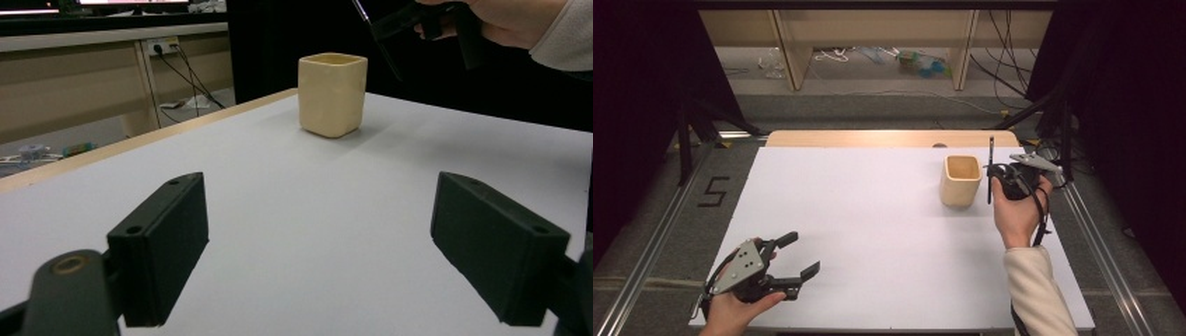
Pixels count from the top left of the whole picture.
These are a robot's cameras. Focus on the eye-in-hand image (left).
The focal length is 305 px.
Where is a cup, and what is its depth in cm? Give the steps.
Location: (332, 95)
Edges: (298, 95), (364, 95)
Apparent size = 364 - 298 = 66 px
Actual size ≈ 9.9 cm
Depth = focal length * actual size / apparent size = 305 * 9.9 / 66 = 45.8 cm
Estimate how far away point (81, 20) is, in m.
1.27
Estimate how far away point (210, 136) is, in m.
0.48
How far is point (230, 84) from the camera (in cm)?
194.1
